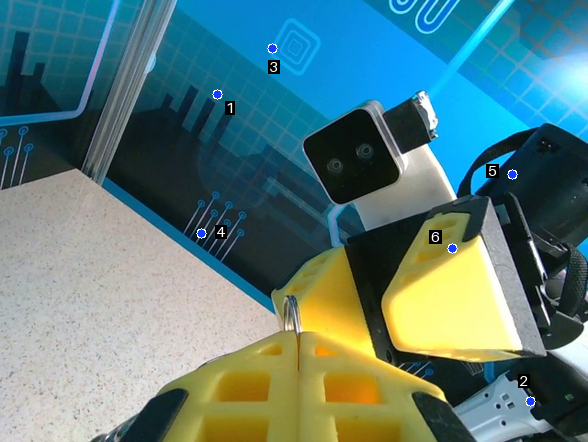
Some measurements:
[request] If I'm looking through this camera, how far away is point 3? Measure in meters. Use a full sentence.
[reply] The distance from the camera to point 3 comes out to 0.650 m.
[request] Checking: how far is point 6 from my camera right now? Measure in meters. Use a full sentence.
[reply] The distance from the camera to point 6 is 0.109 m.
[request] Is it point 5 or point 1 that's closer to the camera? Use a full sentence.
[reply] Comparing how far point 5 and point 1 are from the camera, the nearer is point 5.
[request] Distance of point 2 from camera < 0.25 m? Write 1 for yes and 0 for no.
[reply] 0
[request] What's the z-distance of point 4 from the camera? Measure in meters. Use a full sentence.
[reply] The distance from the camera to point 4 comes out to 0.838 m.
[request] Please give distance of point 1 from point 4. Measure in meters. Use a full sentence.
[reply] From point 1 to point 4 it is 0.315 m.
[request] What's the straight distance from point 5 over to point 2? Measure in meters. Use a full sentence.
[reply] Point 5 and point 2 sit about 0.353 m from each other.
